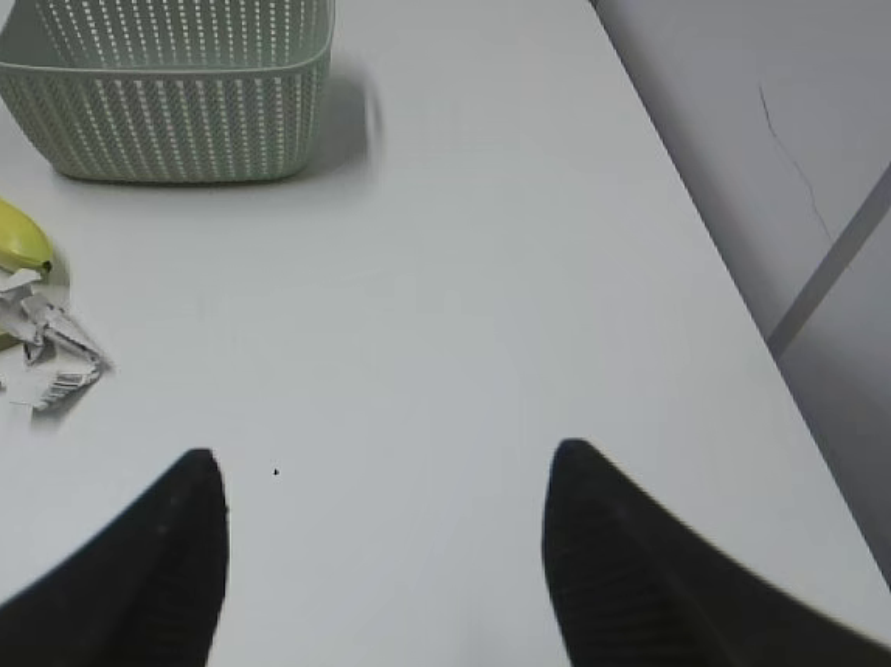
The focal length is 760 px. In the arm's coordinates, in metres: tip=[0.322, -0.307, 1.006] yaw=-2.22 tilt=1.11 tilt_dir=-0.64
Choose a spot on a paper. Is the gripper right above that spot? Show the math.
Paper: at (52, 346)
Where the gripper would land: below the image
Gap right in the image ≈ -0.181 m
Gap up in the image ≈ 0.208 m
Image right, in the arm's axes = (cos(yaw), sin(yaw)) = (cos(-2.22), sin(-2.22)) = (-0.605, -0.797)
Image up, in the arm's axes = (-sin(yaw), cos(yaw)) = (0.797, -0.605)
Move = gap right * image right + gap up * image up = -0.181 * (-0.605, -0.797) + 0.208 * (0.797, -0.605) = (0.275, 0.018) m
Target = tip + move = (0.322, -0.307) + (0.275, 0.018) = (0.597, -0.289) m
Distance to move = sqrt(0.275^2 + 0.018^2) = 0.276 m
Lined up (within 0.02 m)? 0.276 >= 0.02, so no
